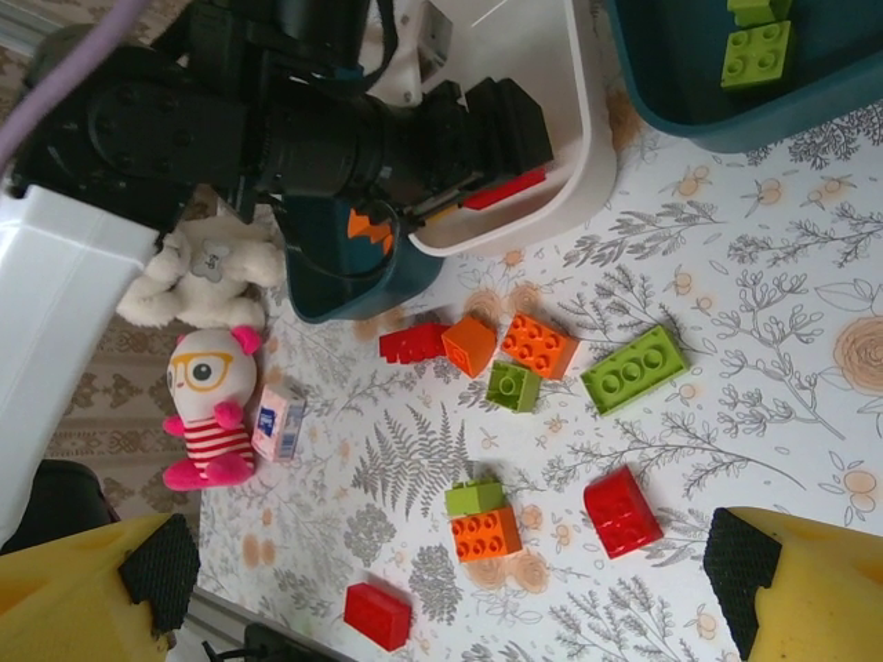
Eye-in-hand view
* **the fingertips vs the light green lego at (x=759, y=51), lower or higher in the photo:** lower
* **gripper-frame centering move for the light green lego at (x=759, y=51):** right: 17.8 cm / up: 8.7 cm
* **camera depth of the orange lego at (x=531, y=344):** 38.6 cm
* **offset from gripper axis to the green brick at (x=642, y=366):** right: 12.5 cm / down: 9.3 cm
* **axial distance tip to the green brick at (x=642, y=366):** 22.9 cm
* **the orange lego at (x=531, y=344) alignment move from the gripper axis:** right: 6.3 cm / down: 10.0 cm
